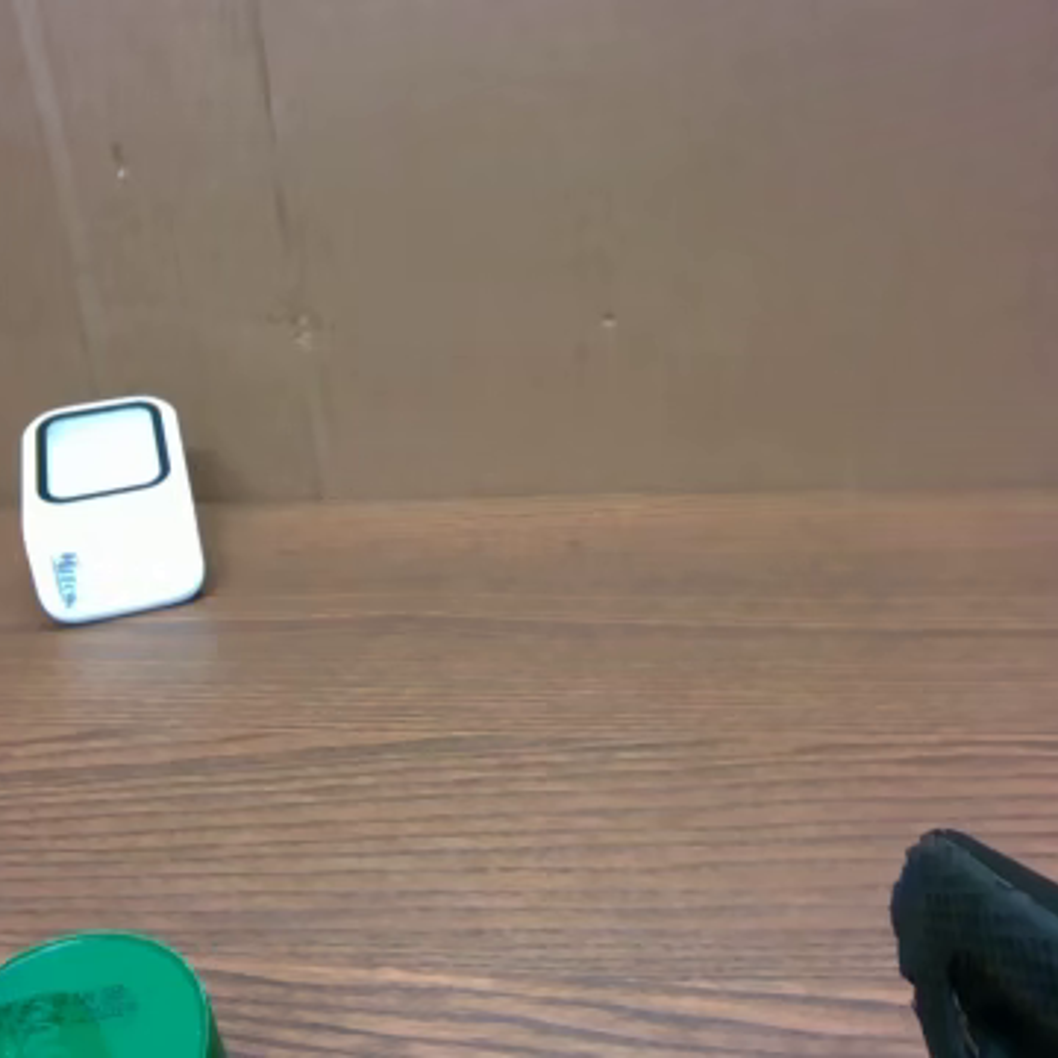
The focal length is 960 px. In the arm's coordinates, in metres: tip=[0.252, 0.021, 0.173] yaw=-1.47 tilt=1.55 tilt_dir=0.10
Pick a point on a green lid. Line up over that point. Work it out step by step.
Green lid: pixel (95, 997)
Spot straight below the gripper: below the image
Gap right in the image ≈ -0.084 m
Gap up in the image ≈ 0.071 m
Image right, in the arm's axes = (cos(yaw), sin(yaw)) = (cos(-1.47), sin(-1.47)) = (0.101, -0.995)
Image up, in the arm's axes = (-sin(yaw), cos(yaw)) = (0.995, 0.101)
Move = gap right × image right + gap up × image up = -0.084 × (0.101, -0.995) + 0.071 × (0.995, 0.101) = (0.062, 0.091) m
Target = tip + move = (0.252, 0.021) + (0.062, 0.091) = (0.314, 0.112) m
Length of the move = √(0.062² + 0.091²) = 0.110 m
Lined up before the move (within 0.02 m)? 0.110 ≥ 0.02, so no
